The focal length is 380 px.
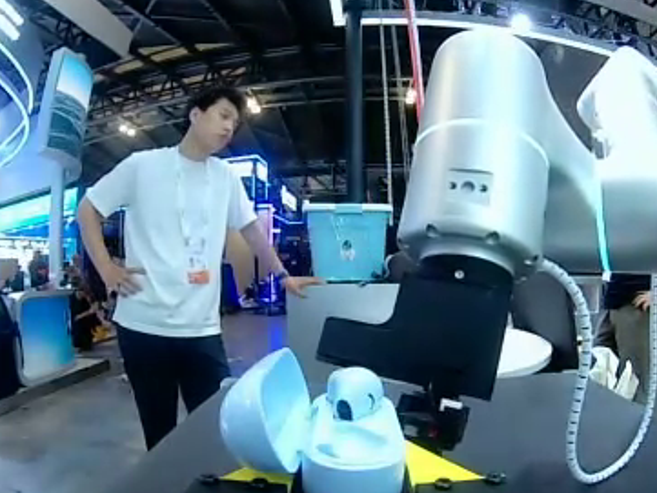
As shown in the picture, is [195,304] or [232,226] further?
[232,226]

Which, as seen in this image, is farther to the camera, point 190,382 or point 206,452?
point 190,382

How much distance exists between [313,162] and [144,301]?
567.6 cm

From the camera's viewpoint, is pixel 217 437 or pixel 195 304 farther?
pixel 195 304

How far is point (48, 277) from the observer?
9.178ft

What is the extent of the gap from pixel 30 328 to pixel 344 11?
11.681ft

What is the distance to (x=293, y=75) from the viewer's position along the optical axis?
18.407 feet

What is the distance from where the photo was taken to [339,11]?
9.259 feet

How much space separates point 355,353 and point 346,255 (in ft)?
4.400

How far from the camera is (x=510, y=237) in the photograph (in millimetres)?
196

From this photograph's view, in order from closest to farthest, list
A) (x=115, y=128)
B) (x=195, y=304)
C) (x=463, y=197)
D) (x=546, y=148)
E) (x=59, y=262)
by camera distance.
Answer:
(x=463, y=197), (x=546, y=148), (x=195, y=304), (x=59, y=262), (x=115, y=128)

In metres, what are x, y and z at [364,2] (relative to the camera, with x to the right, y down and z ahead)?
(0.269, -2.093, 2.776)

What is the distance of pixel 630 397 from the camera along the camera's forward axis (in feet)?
3.159

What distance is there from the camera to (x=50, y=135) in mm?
2397

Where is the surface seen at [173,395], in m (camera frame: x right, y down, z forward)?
(-0.501, 0.458, 1.084)

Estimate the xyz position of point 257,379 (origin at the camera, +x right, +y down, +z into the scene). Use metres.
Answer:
(-0.019, 0.034, 0.094)

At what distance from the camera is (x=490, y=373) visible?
0.182 metres

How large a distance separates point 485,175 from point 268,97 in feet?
21.214

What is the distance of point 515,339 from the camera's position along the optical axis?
1.041m

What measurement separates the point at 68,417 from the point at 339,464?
8.600 ft

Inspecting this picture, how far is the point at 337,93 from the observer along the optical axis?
5.975 m

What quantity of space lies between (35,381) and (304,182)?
16.713 ft

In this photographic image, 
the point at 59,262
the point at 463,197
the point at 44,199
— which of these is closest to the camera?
the point at 463,197
